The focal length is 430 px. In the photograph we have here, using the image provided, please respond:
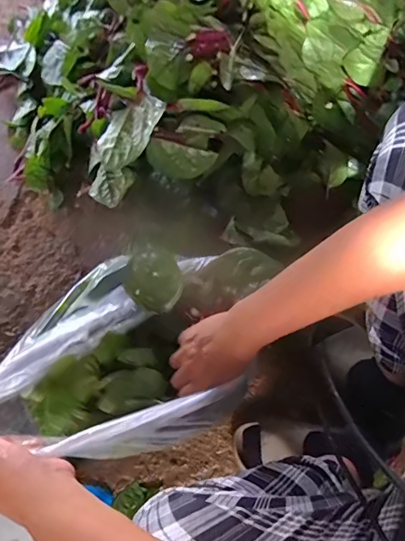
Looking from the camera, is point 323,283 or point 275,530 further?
point 323,283

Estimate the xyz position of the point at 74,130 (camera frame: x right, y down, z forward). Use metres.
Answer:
(-0.236, -0.252, 0.877)

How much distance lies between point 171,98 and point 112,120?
115mm

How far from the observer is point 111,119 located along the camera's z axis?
2.643 ft

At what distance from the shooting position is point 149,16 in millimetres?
748

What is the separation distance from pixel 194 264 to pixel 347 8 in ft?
2.001

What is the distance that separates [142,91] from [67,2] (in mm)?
458

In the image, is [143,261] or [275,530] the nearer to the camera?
[275,530]

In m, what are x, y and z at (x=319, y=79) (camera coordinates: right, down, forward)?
(0.217, -0.337, 0.823)

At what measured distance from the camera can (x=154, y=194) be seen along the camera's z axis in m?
0.817

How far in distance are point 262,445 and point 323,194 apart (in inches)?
18.97

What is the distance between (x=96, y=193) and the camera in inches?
31.07

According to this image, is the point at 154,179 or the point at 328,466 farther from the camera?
the point at 154,179

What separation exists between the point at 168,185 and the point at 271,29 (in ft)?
1.322

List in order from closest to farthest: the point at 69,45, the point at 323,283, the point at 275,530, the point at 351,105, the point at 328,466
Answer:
1. the point at 275,530
2. the point at 323,283
3. the point at 328,466
4. the point at 351,105
5. the point at 69,45

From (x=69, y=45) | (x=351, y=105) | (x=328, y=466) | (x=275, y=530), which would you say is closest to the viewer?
(x=275, y=530)

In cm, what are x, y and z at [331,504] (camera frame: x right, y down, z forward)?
(12.7, 23.0, 38.8)

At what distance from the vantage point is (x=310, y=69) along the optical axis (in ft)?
2.731

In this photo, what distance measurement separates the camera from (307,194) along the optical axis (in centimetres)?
84.5

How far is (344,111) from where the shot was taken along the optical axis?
80.1 cm

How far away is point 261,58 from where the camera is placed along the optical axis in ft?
2.781

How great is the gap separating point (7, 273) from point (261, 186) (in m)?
0.512

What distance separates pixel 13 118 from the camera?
3.229 feet
